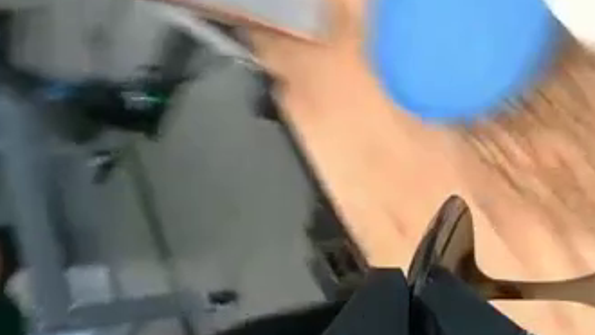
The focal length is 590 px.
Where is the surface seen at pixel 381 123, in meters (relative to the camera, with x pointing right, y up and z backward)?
(0.086, 0.044, -0.588)

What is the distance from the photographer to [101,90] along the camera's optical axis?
2.977 feet

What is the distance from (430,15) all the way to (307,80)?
0.665ft

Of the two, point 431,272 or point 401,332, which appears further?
point 431,272

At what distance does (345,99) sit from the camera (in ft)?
2.06

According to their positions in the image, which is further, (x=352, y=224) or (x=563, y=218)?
(x=352, y=224)

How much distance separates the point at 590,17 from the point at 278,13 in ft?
1.09

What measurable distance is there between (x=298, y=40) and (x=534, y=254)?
1.231ft

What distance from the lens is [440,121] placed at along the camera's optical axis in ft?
1.58

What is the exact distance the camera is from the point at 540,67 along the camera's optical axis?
0.43 meters

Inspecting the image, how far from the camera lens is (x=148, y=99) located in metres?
0.93

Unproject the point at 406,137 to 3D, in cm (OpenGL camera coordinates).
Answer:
(10.7, 2.9, -56.2)

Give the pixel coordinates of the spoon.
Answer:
(453, 254)

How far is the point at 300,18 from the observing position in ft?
2.03

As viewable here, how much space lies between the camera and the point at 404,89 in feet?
1.67

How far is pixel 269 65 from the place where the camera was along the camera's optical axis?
73.4 centimetres

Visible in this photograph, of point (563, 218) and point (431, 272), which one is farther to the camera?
point (563, 218)

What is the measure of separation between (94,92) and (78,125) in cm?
5.3
